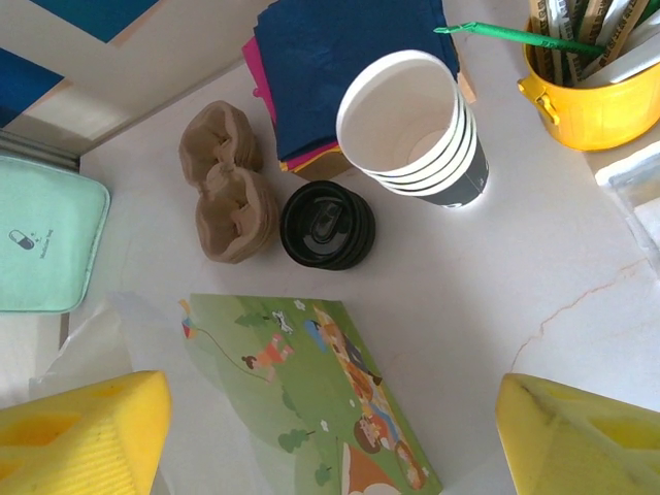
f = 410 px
width of the takeout coffee cups in centimetres? A rough figure will do. -> ~9cm
What's the 3D distance the brown cup carrier near (226, 196) to the takeout coffee cups near (413, 130) in centimetres? A rough figure will do. -> ~26cm
